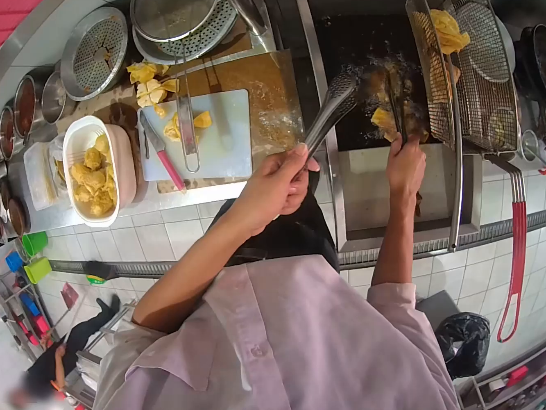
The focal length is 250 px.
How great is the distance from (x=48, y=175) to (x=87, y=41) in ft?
1.48

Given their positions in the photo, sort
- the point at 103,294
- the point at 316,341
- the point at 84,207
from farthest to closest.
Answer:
the point at 103,294
the point at 84,207
the point at 316,341

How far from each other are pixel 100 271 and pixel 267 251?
2.10m

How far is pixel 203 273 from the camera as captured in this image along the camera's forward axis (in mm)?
310

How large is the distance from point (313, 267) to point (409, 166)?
274 millimetres

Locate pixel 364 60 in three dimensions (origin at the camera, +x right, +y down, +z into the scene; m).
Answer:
(0.241, -0.375, 0.545)

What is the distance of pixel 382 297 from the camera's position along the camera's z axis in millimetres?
392

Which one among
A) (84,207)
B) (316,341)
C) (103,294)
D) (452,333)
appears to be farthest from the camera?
(103,294)

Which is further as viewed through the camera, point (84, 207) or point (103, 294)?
point (103, 294)

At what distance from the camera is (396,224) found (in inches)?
16.80

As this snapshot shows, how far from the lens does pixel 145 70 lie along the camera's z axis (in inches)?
18.42

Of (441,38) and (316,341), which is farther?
(441,38)

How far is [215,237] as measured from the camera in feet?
0.98

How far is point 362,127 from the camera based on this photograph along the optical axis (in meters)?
0.59

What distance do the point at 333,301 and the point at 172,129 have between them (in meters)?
0.45

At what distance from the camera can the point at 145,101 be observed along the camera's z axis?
1.589 feet

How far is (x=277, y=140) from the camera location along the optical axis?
1.711 feet

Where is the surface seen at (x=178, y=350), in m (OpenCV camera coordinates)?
(-0.098, 0.152, 0.218)

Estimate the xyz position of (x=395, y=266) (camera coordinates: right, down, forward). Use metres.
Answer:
(0.222, 0.110, 0.406)

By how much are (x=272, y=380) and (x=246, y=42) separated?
58.4 centimetres

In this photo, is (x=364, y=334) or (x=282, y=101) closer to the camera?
(x=364, y=334)

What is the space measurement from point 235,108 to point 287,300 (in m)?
0.40

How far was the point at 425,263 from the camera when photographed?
4.644 feet
